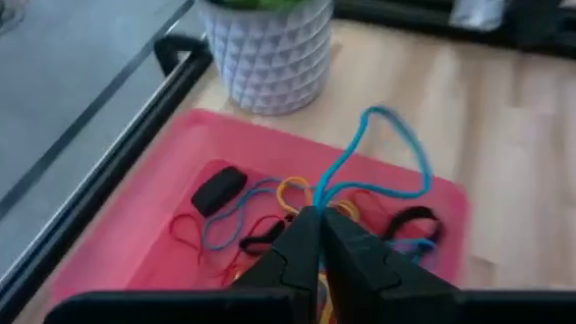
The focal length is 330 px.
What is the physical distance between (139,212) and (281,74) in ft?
0.611

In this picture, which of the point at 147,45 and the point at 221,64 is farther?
the point at 147,45

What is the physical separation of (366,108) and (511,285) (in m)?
0.210

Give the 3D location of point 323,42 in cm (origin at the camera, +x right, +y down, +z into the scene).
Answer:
(3.3, -11.4, 31.4)

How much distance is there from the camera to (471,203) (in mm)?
294

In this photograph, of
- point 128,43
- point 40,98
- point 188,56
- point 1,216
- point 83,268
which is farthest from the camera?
point 128,43

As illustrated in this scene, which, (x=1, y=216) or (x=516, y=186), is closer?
(x=516, y=186)

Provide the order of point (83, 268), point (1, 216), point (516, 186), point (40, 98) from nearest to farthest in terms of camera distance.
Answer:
point (83, 268)
point (516, 186)
point (1, 216)
point (40, 98)

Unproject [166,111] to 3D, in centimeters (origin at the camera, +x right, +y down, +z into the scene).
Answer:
(-14.0, -5.8, 38.1)

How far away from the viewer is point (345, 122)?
1.164 ft

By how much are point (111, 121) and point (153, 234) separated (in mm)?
1251

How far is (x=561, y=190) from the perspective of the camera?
290mm

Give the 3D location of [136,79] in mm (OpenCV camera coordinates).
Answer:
(-681, -368, 1486)

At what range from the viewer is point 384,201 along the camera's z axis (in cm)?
29.3

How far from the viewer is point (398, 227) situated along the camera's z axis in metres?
0.279

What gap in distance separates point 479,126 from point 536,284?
0.516ft

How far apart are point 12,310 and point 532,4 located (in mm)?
593

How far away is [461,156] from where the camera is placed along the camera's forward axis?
0.320 metres

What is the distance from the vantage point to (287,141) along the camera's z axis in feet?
0.963

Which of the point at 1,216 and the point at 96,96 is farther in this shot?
the point at 96,96

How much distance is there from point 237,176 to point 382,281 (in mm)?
257

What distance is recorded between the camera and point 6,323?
27.1 cm

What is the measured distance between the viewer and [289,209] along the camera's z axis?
0.298 m
